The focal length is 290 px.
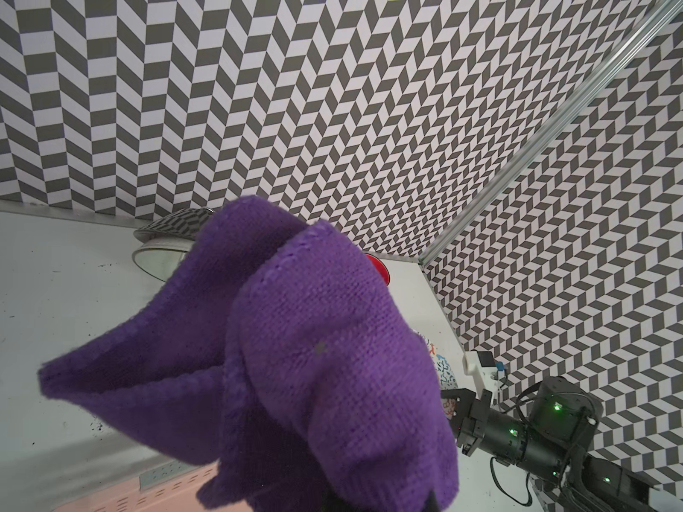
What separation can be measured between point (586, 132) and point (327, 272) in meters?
0.821

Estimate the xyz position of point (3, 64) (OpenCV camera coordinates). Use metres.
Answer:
(-0.362, -0.192, 0.315)

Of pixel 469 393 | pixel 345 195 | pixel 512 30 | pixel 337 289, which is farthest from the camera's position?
pixel 345 195

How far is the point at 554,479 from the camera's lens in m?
0.328

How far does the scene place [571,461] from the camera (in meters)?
0.319

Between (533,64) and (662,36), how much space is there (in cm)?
24.3

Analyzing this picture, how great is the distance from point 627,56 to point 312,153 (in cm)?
65.6

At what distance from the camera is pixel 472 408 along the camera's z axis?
1.260 feet

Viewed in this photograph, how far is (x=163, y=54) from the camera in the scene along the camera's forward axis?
0.357 m

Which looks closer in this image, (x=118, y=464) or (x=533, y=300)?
(x=118, y=464)

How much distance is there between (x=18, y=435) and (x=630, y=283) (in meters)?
0.966

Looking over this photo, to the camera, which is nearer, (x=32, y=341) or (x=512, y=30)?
(x=32, y=341)

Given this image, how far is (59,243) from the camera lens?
42.9 cm

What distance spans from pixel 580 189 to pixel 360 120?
525mm

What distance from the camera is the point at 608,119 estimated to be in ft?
1.976

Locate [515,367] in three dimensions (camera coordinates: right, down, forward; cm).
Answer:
(46.2, 27.7, 74.8)

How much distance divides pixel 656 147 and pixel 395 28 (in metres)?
0.553

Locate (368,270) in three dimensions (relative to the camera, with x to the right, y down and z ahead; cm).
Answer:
(0.8, 0.4, 8.5)

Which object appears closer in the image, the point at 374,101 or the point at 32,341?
the point at 32,341

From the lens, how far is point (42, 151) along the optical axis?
1.265 ft

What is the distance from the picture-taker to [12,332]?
1.122ft

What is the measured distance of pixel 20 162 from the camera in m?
0.385

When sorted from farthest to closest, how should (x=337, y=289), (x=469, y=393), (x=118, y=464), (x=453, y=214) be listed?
(x=453, y=214) > (x=469, y=393) > (x=118, y=464) > (x=337, y=289)
